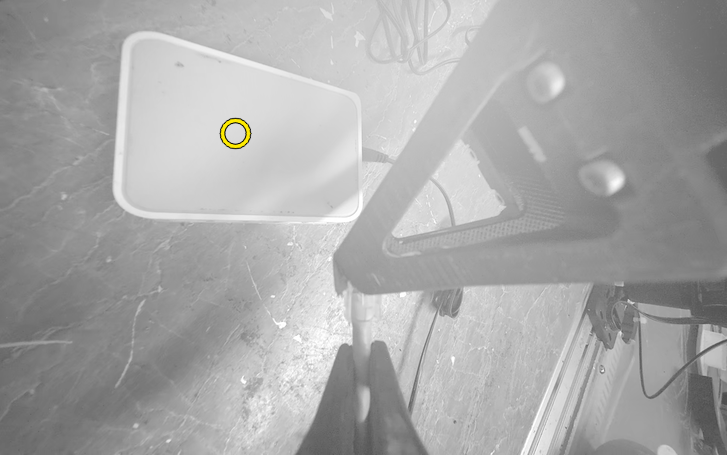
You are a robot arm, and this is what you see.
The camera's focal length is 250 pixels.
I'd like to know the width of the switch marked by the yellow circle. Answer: 7.0 cm.
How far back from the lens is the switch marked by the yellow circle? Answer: 11.2 cm.
